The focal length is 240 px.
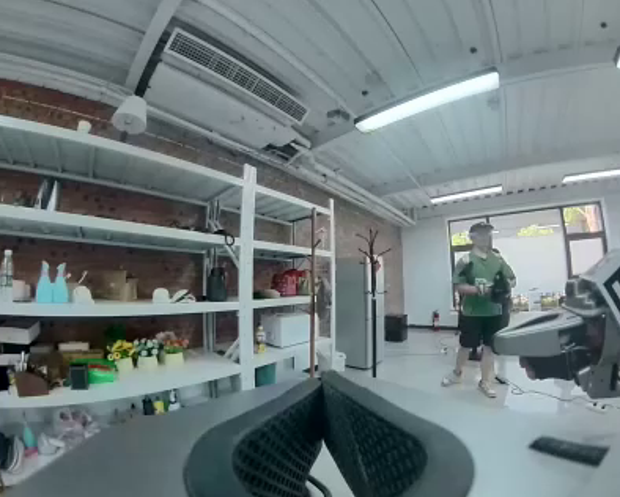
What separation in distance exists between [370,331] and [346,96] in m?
2.740

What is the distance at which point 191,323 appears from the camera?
187.2 centimetres

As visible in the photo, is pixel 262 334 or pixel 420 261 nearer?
pixel 262 334

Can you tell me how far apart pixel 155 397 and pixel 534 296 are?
650.1 cm

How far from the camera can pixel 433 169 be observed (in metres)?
3.539

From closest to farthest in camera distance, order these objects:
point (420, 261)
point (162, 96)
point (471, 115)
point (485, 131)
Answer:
point (162, 96) < point (471, 115) < point (485, 131) < point (420, 261)

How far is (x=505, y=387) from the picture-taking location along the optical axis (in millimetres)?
1817

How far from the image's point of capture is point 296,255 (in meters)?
2.524

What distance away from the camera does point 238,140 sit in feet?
7.435

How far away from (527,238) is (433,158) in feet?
11.112

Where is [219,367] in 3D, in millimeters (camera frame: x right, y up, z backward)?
(-597, -766, -1393)

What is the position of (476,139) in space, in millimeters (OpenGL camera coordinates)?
(2136, 1465, -2569)

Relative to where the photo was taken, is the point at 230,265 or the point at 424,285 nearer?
the point at 230,265

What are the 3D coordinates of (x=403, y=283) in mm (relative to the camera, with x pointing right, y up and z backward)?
(2276, -851, -5473)

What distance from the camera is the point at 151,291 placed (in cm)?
167.3

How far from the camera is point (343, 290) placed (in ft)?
10.070

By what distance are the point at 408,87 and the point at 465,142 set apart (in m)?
1.381

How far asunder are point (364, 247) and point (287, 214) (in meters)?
2.209

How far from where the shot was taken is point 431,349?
348.1 centimetres

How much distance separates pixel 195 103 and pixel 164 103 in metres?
0.267

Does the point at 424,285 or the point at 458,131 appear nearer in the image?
the point at 458,131

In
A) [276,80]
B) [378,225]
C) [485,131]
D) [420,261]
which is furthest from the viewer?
[420,261]

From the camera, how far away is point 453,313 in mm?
4804
